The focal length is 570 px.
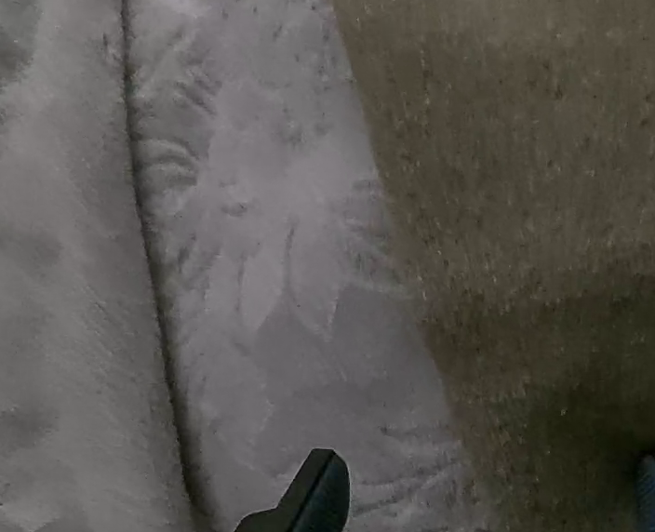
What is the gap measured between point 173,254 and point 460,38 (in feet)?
0.320

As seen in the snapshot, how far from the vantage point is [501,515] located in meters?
0.101

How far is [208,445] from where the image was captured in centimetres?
15.2

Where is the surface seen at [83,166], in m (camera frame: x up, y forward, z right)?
(0.031, 0.165, -0.078)

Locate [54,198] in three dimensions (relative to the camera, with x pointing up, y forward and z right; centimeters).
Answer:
(2.1, 16.5, -8.7)

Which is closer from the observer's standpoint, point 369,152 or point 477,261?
point 477,261

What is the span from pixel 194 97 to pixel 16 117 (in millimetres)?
68

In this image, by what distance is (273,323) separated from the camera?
0.153 metres

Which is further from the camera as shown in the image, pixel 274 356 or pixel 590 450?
pixel 274 356

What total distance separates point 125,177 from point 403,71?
0.304 feet

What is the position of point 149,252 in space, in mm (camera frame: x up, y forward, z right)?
(4, 164, -53)

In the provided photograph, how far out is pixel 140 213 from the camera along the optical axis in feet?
0.544

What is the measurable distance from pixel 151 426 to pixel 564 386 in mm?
108

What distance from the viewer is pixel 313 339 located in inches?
5.91

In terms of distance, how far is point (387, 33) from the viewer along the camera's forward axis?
117mm

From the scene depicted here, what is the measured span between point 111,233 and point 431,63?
0.103 m

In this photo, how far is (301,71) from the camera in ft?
0.529

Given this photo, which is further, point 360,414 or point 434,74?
point 360,414

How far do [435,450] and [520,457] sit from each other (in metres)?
0.044

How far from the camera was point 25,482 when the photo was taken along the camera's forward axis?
5.88 inches

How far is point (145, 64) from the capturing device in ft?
0.562
